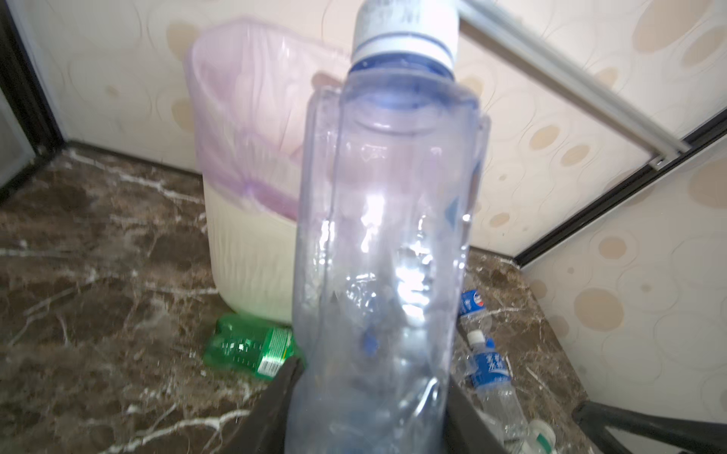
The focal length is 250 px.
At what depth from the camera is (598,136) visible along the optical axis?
55.5 cm

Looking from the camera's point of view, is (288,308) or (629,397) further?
(629,397)

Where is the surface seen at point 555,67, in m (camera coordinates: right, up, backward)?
(0.318, 0.244, -0.414)

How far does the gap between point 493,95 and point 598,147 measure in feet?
1.03

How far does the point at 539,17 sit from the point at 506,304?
0.58 metres

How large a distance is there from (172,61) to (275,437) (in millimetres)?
511

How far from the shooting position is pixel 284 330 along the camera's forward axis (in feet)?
1.13

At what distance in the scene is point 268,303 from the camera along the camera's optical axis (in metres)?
0.33

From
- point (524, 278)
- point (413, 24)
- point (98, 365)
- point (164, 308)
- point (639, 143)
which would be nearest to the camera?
point (413, 24)

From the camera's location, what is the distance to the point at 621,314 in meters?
0.62

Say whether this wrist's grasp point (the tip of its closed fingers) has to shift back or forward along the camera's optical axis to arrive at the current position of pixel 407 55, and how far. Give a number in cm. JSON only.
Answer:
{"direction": "back", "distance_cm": 3.4}

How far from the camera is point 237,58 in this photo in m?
0.28

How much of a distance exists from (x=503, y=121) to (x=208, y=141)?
1.763 feet

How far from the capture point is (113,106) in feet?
1.40

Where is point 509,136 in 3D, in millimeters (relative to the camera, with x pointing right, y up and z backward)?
(316, 181, -539)

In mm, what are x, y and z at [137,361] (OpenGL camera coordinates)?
(-268, -151, -305)

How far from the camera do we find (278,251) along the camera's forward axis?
24.6 cm

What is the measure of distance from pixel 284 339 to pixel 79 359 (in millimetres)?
224

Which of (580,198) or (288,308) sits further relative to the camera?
(580,198)

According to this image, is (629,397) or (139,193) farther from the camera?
(629,397)

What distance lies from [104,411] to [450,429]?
1.266 ft

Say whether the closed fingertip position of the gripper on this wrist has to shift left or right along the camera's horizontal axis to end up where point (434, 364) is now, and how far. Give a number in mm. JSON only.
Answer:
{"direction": "right", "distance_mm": 17}

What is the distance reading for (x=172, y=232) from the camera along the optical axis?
0.41 m

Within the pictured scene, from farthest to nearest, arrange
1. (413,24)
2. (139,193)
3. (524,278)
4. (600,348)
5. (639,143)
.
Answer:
(524,278) > (600,348) > (639,143) > (139,193) > (413,24)

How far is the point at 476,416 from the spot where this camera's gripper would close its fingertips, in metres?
0.04

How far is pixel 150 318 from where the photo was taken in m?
0.34

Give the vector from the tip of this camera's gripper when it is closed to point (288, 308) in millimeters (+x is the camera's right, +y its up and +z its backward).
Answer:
(-97, -52, -251)
